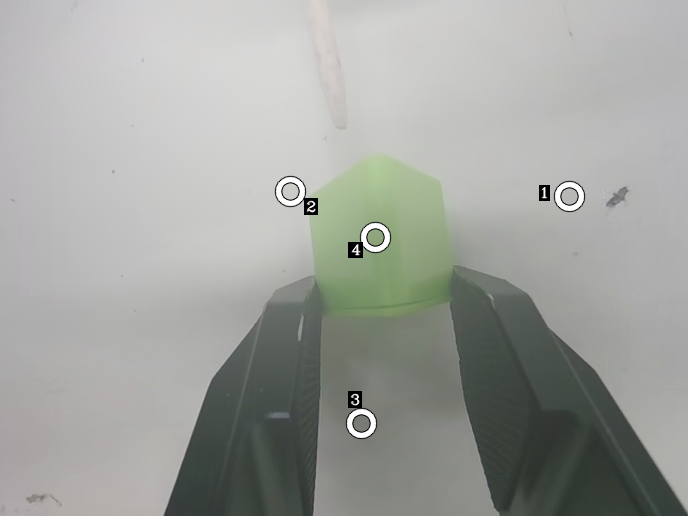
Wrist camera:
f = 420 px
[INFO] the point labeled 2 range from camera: 10.5 cm.
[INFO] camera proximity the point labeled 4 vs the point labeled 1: The point labeled 4.
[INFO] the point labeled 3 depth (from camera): 9.1 cm.
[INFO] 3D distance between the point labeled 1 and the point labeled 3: 7.4 cm.
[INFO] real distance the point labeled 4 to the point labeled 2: 3.5 cm.
